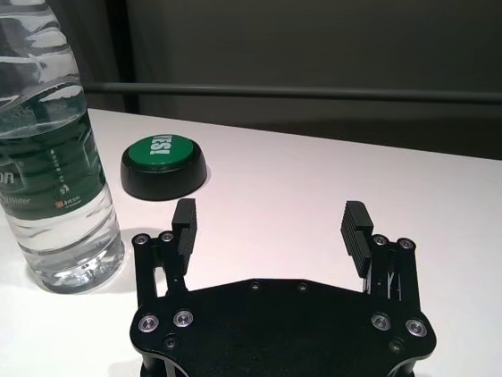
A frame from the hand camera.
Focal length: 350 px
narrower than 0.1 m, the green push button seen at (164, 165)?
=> Yes.
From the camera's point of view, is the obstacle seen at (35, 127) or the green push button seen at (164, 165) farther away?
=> The green push button is deeper.
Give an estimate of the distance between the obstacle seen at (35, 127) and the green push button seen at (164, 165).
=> I'd say 15.5 cm.
